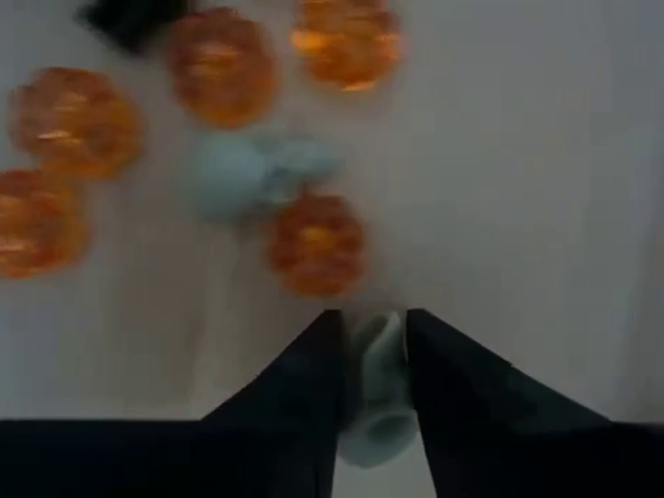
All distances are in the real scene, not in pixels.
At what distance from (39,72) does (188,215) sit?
4.5 centimetres

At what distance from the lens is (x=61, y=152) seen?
0.319 ft

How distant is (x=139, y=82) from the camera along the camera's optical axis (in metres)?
0.10

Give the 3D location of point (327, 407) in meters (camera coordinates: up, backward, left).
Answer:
(-0.026, -0.075, 0.001)

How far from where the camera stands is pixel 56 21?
0.10 meters

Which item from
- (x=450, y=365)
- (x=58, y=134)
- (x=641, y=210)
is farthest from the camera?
(x=641, y=210)

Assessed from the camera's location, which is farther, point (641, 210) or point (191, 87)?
point (641, 210)

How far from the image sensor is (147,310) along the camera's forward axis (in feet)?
0.35

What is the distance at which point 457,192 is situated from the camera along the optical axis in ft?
0.37

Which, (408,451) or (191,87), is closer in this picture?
(191,87)

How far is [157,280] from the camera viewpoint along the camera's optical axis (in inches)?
4.18

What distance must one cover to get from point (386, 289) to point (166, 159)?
0.199 feet

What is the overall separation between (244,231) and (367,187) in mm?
31

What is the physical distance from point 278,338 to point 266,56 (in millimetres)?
66

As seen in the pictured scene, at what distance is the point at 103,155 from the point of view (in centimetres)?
9.9

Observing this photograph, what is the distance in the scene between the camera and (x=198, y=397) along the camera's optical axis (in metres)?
0.11

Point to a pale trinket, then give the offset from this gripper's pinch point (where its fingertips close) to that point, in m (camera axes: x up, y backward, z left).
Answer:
(375, 392), offset (-0.013, 0.009, -0.001)

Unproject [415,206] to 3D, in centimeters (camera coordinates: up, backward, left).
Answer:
(1.0, -11.1, -2.0)
